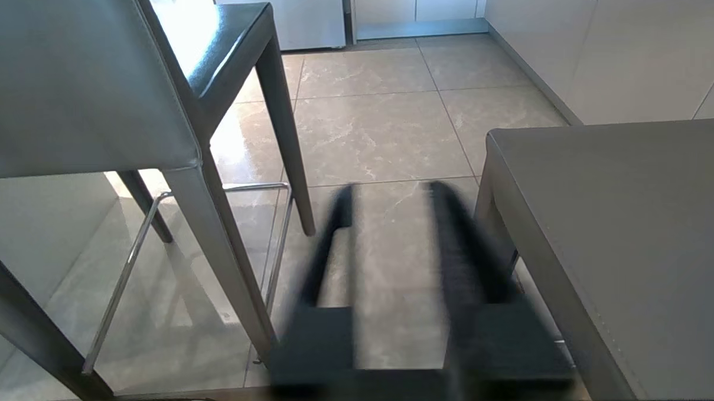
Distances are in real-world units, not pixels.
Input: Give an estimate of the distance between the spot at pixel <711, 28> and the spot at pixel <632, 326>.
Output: 868 mm
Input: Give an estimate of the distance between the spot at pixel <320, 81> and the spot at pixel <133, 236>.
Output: 1019 mm
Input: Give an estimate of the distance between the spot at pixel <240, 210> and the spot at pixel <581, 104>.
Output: 1093 mm
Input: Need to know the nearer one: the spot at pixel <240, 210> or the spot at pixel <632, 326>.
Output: the spot at pixel <632, 326>
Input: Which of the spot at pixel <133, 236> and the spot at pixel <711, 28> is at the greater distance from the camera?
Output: the spot at pixel <133, 236>
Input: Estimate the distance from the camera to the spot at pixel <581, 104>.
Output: 1169 mm
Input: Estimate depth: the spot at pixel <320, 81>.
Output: 1711 mm
